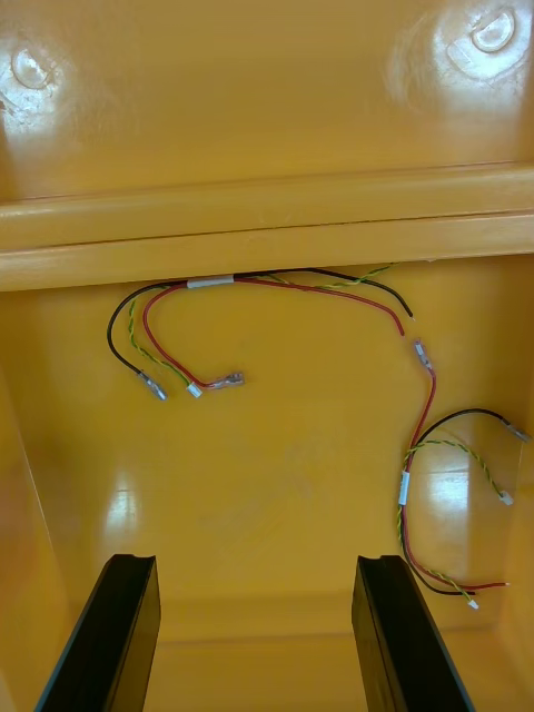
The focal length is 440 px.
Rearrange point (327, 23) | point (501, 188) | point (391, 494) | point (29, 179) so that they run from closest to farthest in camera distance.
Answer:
point (501, 188) < point (327, 23) < point (29, 179) < point (391, 494)

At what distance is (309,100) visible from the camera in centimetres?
20.3

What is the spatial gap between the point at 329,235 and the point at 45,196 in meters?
0.15

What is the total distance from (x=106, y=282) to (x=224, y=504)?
168 mm

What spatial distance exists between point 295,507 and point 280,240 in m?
0.18

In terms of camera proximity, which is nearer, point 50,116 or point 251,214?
point 251,214

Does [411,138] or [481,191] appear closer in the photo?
[481,191]

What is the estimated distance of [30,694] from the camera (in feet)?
0.85

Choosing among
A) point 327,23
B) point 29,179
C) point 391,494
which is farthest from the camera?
point 391,494

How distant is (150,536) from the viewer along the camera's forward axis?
285 mm

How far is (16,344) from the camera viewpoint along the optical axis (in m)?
0.24

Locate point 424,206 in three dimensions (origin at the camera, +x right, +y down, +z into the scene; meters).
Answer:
(0.060, -0.054, 0.158)

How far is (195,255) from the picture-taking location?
16.4cm

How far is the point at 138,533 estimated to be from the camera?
0.28 m

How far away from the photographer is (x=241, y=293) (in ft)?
0.76

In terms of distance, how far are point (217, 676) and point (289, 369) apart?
220 millimetres

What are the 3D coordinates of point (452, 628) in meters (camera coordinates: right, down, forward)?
(0.140, 0.196, 0.312)

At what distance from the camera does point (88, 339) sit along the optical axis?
0.24 m

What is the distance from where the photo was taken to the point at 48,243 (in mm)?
162

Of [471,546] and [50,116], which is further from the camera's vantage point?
[471,546]

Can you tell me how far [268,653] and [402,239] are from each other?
0.972 ft

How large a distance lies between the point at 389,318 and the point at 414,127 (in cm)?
9.4

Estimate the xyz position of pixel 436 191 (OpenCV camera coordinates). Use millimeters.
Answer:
(64, -59, 157)
